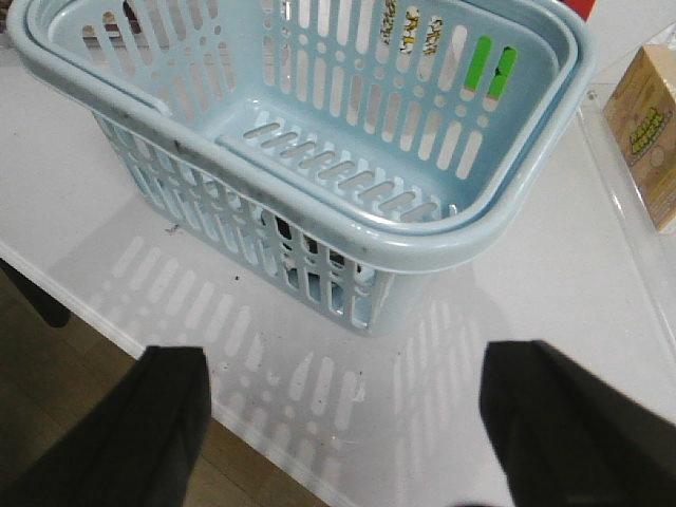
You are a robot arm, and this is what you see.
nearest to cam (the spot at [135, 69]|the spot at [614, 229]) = the spot at [135, 69]
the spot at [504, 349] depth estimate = 10.5 centimeters
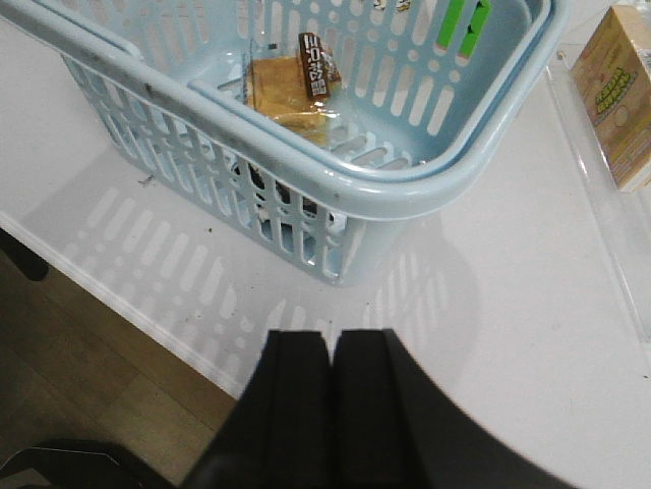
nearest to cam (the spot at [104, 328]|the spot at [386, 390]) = the spot at [386, 390]
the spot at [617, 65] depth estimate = 46.0 centimeters
